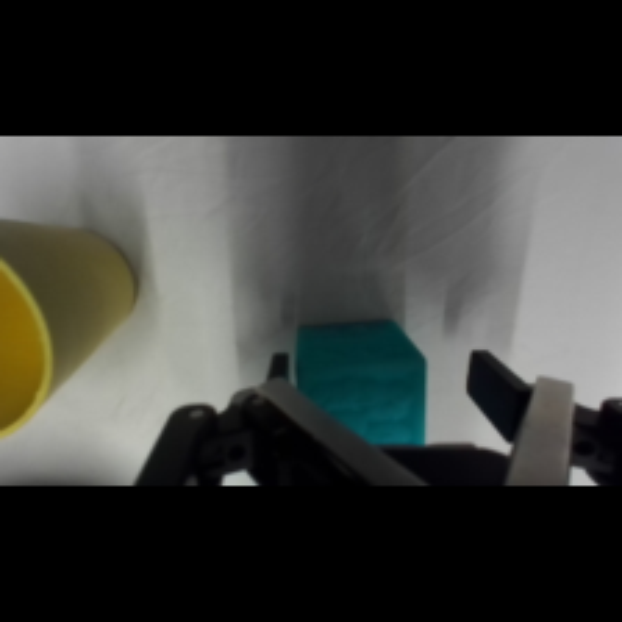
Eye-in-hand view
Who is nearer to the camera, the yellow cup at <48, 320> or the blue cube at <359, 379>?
The yellow cup

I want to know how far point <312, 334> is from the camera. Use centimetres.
17.3 cm

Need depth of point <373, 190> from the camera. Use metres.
0.167 m

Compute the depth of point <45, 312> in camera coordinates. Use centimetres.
10.4 cm

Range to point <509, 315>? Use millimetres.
185 mm

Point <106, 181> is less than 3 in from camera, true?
No

